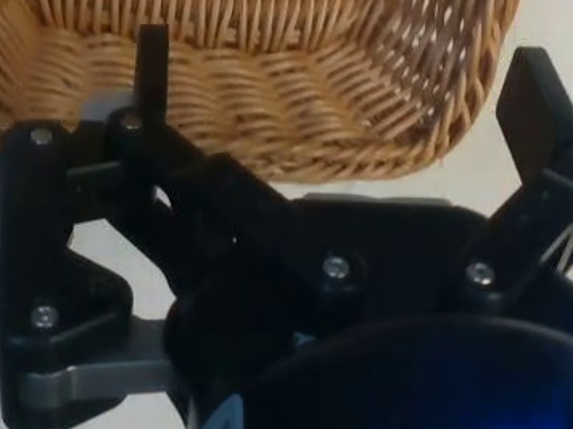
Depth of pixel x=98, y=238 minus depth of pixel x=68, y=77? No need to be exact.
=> roughly 82 millimeters
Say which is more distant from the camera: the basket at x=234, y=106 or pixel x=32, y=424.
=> the basket at x=234, y=106
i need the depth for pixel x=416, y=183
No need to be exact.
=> roughly 432 millimeters
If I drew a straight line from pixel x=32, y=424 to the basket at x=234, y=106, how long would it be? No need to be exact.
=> roughly 212 millimeters
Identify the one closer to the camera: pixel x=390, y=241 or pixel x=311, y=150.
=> pixel x=390, y=241
